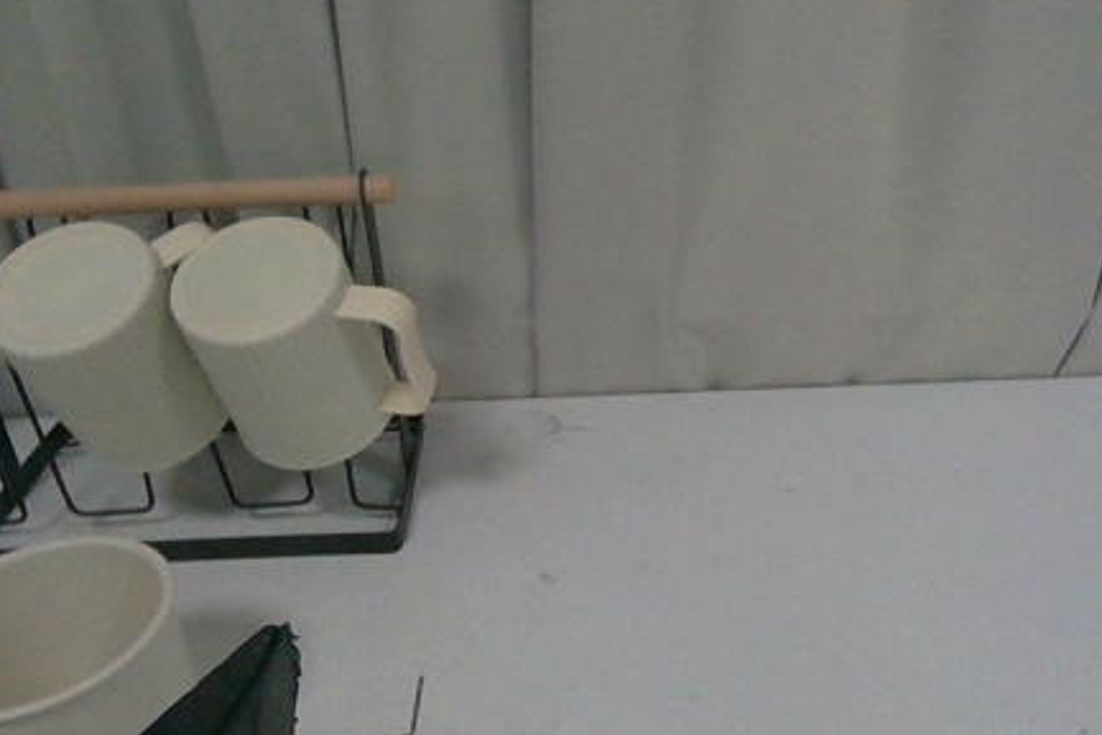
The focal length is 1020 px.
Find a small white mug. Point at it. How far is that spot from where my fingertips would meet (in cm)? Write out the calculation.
Where the fingertips would meet: at (667, 631), depth ~ 10.0 cm
Small white mug: at (72, 307), depth ~ 42.5 cm
Forward = object depth - fingertip depth = 42.5 - 10.0 = 32.5 cm
Right of the fingertips ~ -22.5 cm
Down from the fingertips ~ -6.3 cm
Distance = sqrt(forward**2 + right**2 + down**2) = sqrt(32.5**2 + (-22.5)**2 + (-6.3)**2) = 40.0 cm
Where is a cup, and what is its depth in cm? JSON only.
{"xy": [34, 669], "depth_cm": 40.2}
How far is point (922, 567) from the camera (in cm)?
50.4
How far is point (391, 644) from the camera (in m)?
0.467
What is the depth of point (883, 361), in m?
0.647
